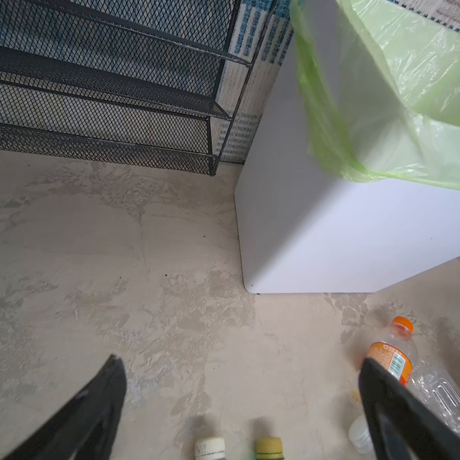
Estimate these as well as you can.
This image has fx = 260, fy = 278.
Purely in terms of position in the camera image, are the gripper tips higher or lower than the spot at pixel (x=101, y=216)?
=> lower
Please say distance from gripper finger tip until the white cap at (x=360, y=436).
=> 0.334 meters
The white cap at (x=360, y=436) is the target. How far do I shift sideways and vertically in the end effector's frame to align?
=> right by 0.149 meters, then down by 0.278 meters
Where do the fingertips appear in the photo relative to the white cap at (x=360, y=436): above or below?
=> above
